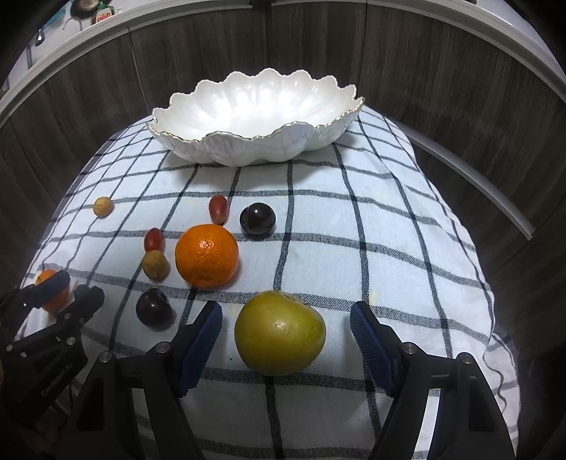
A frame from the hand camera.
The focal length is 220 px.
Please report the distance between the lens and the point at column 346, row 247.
Roughly 16.9 centimeters from the viewpoint.
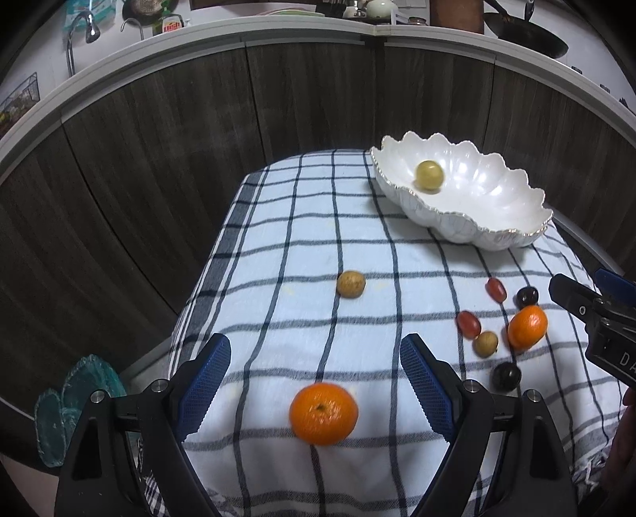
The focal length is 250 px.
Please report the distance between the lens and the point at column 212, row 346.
Roughly 9.3 centimeters from the viewpoint.
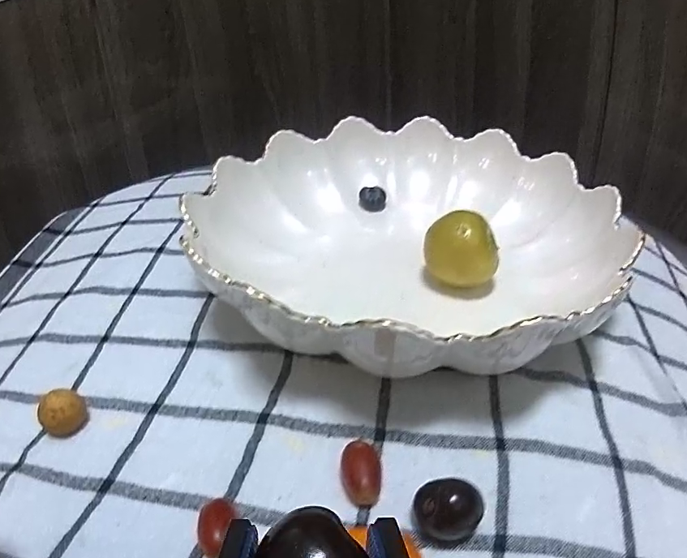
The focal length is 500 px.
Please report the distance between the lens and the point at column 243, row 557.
Roughly 8.9 centimeters from the viewpoint.
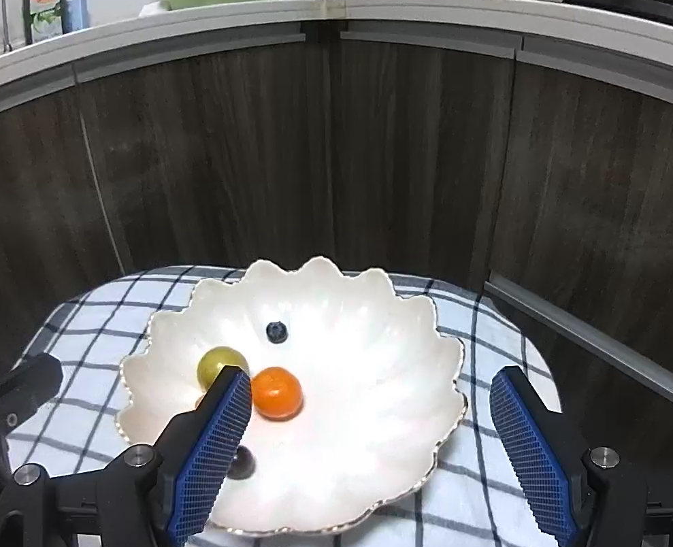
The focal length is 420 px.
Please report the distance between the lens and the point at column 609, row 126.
Roughly 36.5 centimeters from the viewpoint.
